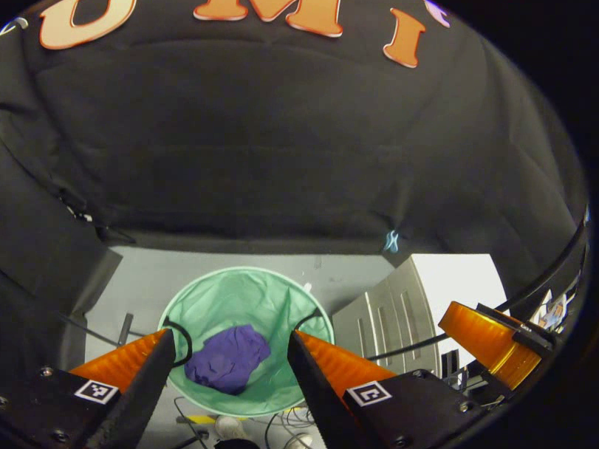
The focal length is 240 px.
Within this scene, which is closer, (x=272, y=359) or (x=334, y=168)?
(x=272, y=359)

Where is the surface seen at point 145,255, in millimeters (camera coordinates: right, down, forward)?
(-717, 167, 924)

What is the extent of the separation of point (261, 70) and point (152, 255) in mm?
989

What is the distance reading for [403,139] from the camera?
2.206 ft

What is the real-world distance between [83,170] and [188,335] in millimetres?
723

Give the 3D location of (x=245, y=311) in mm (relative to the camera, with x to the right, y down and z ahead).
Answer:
(-154, 302, 661)

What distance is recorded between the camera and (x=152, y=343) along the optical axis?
10.5cm

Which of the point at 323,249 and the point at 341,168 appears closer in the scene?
the point at 341,168

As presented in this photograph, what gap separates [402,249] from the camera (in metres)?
1.222

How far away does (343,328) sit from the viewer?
0.819 meters

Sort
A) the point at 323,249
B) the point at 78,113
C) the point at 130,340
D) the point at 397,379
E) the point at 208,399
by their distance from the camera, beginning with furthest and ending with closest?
the point at 323,249 > the point at 130,340 > the point at 78,113 > the point at 208,399 > the point at 397,379

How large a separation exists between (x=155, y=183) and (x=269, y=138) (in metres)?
0.432

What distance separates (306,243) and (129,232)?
831 millimetres

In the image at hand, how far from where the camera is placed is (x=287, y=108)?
568mm

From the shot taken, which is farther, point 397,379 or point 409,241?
point 409,241

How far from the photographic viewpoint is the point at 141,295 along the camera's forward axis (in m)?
0.765

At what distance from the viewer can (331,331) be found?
1.562 feet

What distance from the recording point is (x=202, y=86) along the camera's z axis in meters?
0.470

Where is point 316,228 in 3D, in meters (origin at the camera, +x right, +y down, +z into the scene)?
(0.074, 0.019, 1.016)

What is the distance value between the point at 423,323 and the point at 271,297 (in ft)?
1.358

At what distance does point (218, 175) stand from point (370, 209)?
60.6cm

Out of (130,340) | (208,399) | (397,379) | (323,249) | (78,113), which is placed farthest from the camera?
(323,249)

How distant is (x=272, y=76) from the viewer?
48.1cm
